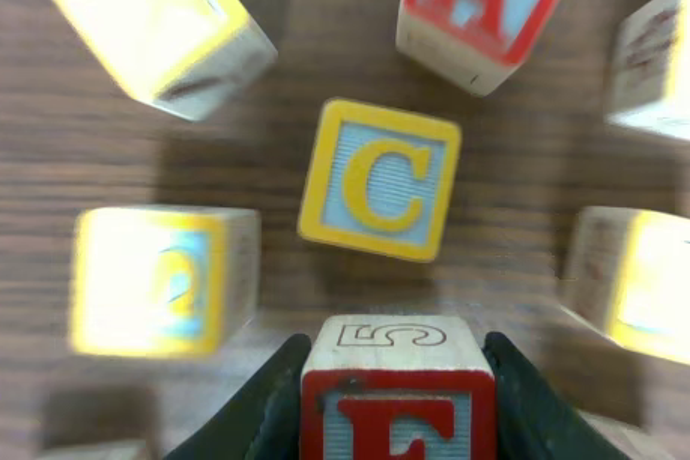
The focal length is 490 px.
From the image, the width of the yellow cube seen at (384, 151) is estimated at 30 mm.
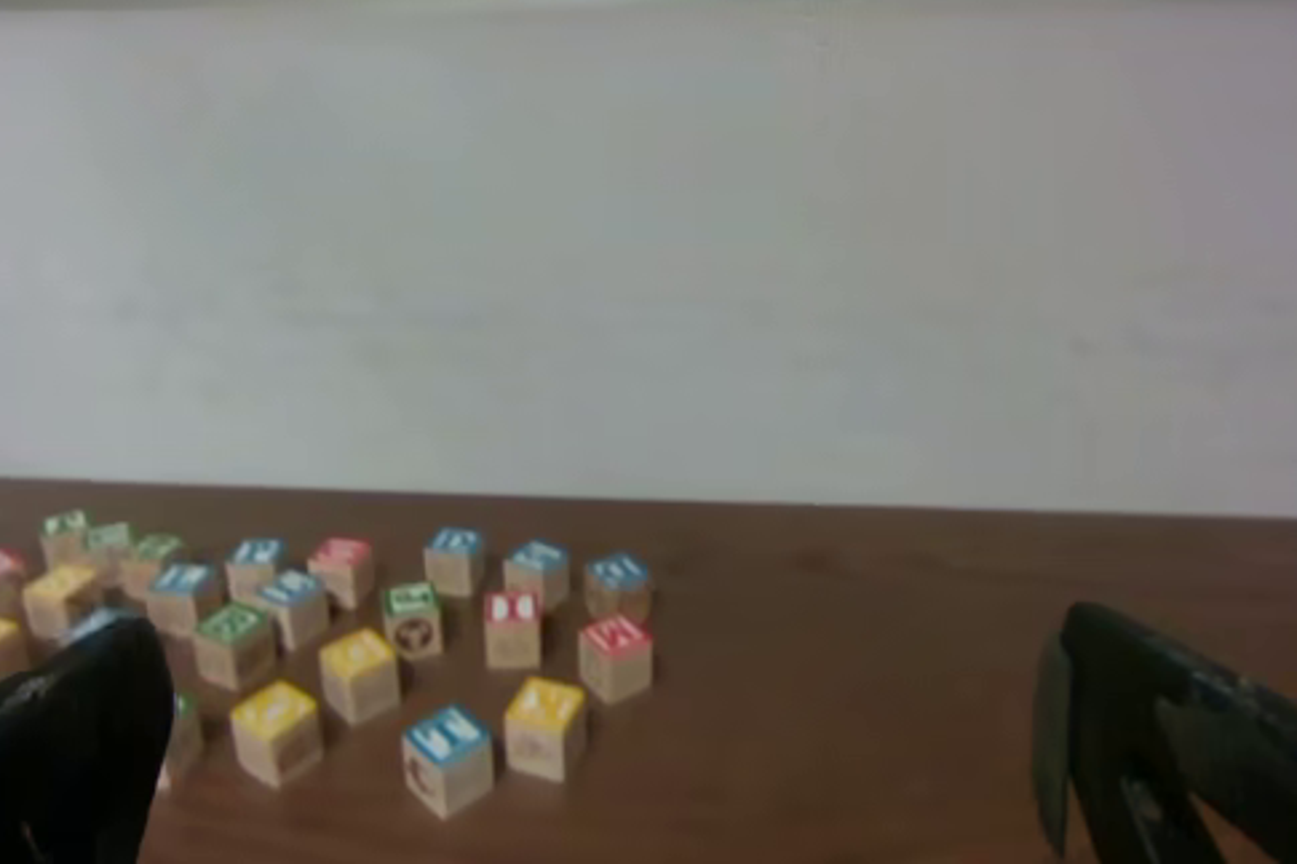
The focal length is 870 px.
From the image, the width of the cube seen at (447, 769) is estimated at 45 mm.
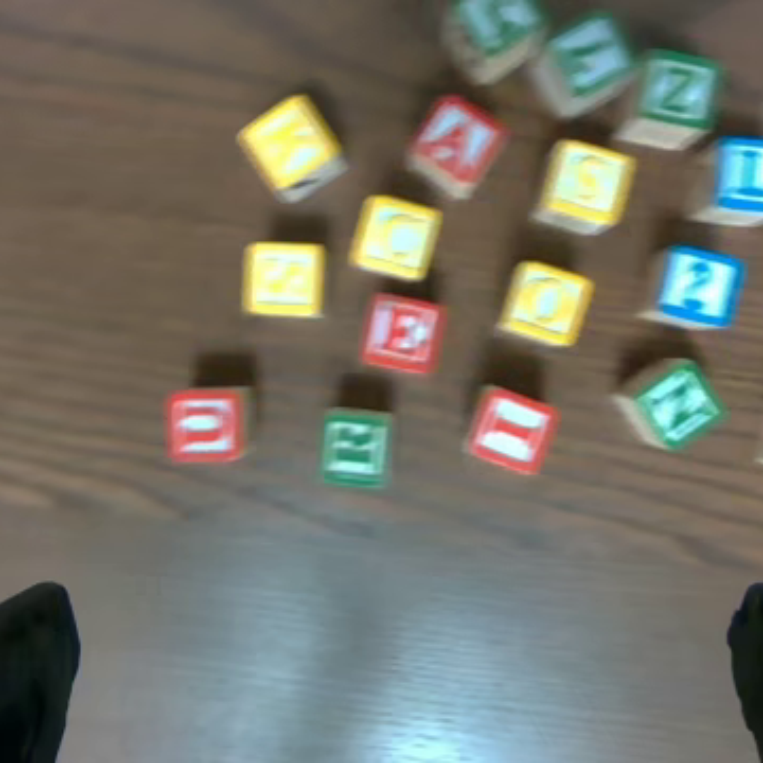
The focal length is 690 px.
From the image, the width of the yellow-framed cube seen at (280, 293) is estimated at 34 mm.
